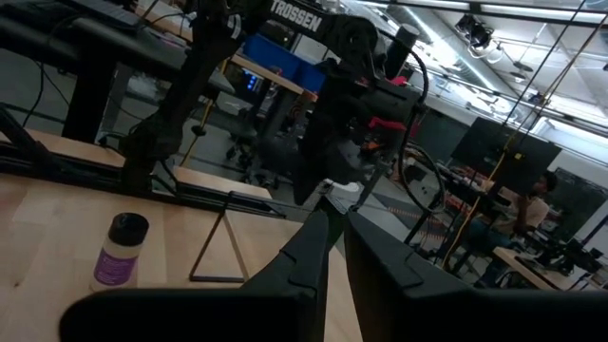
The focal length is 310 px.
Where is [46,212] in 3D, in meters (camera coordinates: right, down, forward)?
(-0.425, 0.066, 0.499)

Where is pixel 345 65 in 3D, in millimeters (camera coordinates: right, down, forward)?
(51, -141, 408)

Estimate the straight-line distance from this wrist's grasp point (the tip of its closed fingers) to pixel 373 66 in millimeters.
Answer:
346

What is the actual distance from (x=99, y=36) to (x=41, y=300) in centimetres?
76.5

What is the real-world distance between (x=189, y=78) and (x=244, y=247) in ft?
1.067

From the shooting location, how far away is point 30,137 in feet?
1.734

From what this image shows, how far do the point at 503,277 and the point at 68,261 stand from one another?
2.472m

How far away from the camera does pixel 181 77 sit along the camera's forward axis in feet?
1.823

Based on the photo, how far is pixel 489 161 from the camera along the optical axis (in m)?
2.355

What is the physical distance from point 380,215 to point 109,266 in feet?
11.831

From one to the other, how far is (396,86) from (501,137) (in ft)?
7.799

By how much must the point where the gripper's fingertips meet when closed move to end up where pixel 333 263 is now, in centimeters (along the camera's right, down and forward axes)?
(3.4, 13.0, 39.4)

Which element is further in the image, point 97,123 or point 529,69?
point 529,69

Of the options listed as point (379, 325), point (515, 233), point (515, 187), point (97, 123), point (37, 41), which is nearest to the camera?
point (379, 325)

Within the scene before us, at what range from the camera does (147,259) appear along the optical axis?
20.34 inches

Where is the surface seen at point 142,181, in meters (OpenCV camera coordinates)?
(-0.345, 0.021, 0.644)

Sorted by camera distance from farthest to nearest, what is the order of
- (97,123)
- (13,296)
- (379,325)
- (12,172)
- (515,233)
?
1. (515,233)
2. (97,123)
3. (12,172)
4. (13,296)
5. (379,325)

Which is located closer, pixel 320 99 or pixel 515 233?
pixel 320 99

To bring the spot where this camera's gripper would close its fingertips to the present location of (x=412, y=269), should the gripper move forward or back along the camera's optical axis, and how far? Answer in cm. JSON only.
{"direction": "back", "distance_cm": 4.3}

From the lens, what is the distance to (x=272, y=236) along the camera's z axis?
48.1cm

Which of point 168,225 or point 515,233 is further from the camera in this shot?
point 515,233

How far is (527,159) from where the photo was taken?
6.972 ft

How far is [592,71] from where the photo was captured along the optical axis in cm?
370.0

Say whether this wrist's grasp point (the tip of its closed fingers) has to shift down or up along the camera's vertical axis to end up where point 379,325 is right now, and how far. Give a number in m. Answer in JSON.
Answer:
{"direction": "down", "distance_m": 0.017}

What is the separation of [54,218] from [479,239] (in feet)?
9.187

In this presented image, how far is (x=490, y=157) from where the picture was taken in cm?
235.9

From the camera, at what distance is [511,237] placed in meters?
2.400
